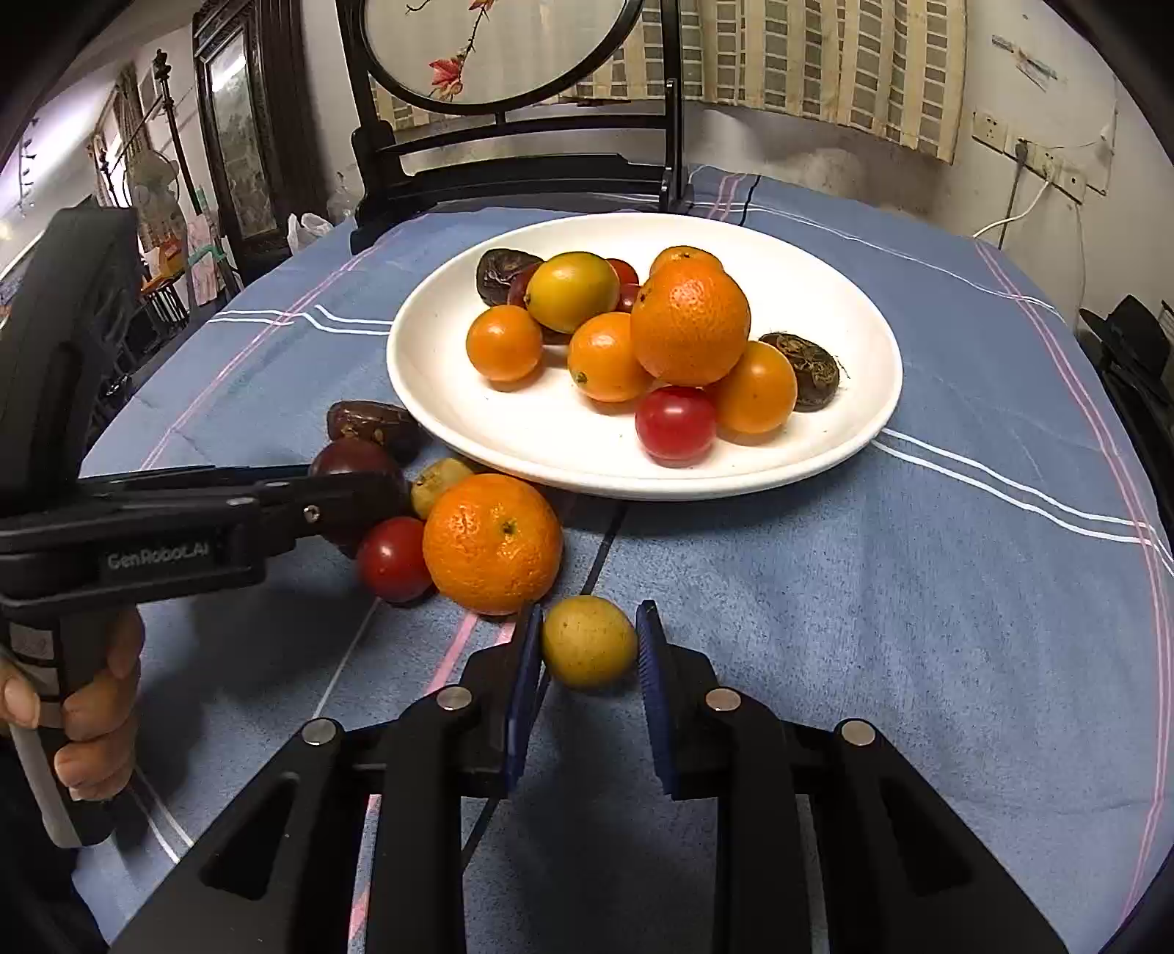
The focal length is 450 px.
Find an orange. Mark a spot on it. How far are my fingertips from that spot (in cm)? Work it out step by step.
Where the fingertips would meet: pixel (594, 623), depth: about 12.9 cm
Orange: pixel (491, 531), depth: about 12.5 cm
Forward = object depth - fingertip depth = 12.5 - 12.9 = -0.4 cm
Right of the fingertips: about -2.9 cm
Down from the fingertips: about -2.7 cm
Total distance = sqrt(forward^2 + right^2 + down^2) = sqrt((-0.4)^2 + (-2.9)^2 + (-2.7)^2) = 4.0 cm
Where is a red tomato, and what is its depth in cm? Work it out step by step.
Position in the image: (674, 419)
Edge pixels: (635, 424), (716, 424)
Apparent size = 716 - 635 = 81 px
Real size: about 2.9 cm
Depth = focal length * real size / apparent size = 450 * 2.9 / 81 = 16.1 cm
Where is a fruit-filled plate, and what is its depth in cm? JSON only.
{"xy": [536, 428], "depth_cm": 18.7}
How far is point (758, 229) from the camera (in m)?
0.344
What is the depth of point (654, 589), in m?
0.146
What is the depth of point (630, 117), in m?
0.291
